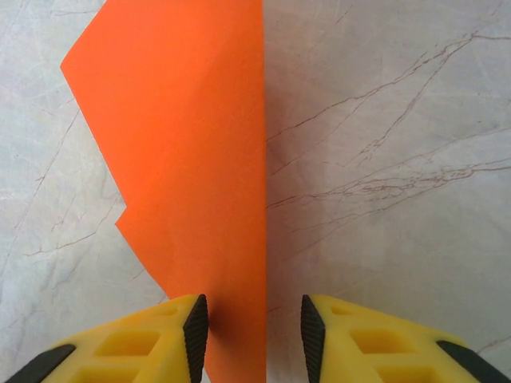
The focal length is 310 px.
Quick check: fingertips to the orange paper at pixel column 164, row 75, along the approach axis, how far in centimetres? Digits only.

7.3

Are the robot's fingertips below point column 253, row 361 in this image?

no

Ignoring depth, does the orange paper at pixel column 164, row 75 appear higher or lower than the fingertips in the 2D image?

higher

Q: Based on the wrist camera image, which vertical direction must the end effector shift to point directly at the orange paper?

up

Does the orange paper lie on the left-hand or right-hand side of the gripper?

left

